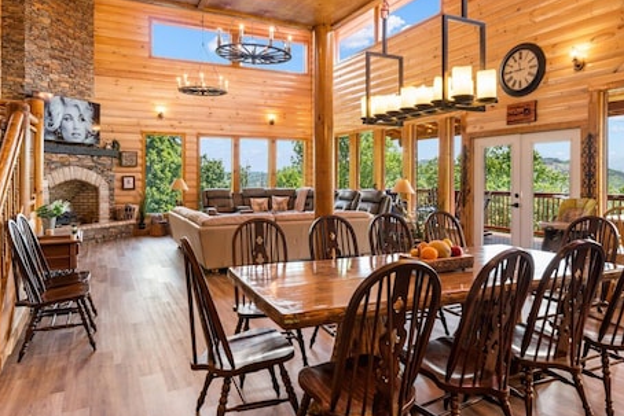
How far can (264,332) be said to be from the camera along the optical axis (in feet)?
8.10

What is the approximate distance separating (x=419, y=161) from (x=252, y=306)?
6.14 meters

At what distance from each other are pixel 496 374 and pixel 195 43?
10.7 meters

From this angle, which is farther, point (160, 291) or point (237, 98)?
point (237, 98)

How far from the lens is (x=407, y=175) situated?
8474 millimetres

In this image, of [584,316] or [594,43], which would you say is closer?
[584,316]

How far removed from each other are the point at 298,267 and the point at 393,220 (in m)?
1.20

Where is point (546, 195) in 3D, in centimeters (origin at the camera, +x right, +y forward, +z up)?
(328, 589, 18)

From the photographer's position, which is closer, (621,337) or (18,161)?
(621,337)

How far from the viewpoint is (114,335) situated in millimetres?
3645

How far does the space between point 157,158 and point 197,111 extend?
4.99ft

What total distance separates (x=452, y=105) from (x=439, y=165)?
4.36 m

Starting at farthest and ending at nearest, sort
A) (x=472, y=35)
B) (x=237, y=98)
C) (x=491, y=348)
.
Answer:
(x=237, y=98), (x=472, y=35), (x=491, y=348)

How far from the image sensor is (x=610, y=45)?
15.8 ft

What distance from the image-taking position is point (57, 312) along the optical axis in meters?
3.40

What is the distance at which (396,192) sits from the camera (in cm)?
813

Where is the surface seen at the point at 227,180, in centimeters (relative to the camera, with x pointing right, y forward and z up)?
(-222, 1118, 75)

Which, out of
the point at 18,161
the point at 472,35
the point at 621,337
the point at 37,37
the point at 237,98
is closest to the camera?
the point at 621,337

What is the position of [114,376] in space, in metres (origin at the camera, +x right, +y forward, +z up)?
(-1.30, 2.92, -1.10)

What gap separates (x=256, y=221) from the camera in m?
3.30

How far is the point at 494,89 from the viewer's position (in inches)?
124

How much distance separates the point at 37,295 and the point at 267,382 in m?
1.78

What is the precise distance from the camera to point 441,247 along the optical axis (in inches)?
106
